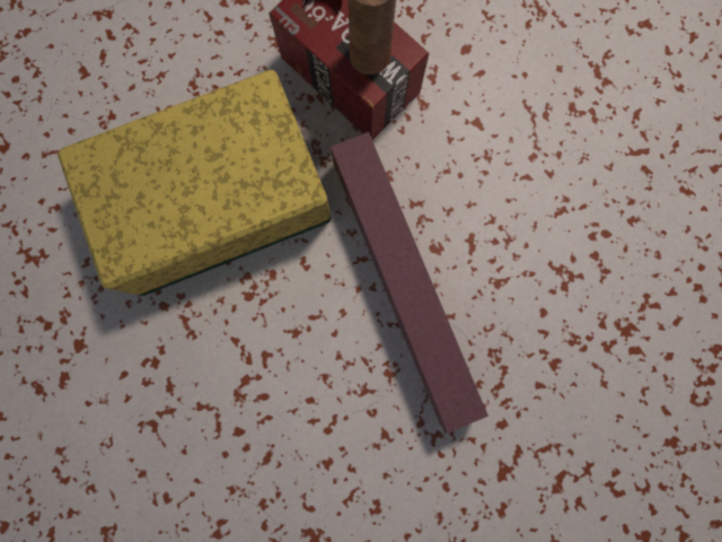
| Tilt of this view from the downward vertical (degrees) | 8 |
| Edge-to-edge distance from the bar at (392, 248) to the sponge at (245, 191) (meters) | 0.011 |
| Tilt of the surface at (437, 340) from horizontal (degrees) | 0 |
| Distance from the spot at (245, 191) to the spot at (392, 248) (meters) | 0.070 |
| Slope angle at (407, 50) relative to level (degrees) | 0 |
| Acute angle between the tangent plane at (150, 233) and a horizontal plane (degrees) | 0 |
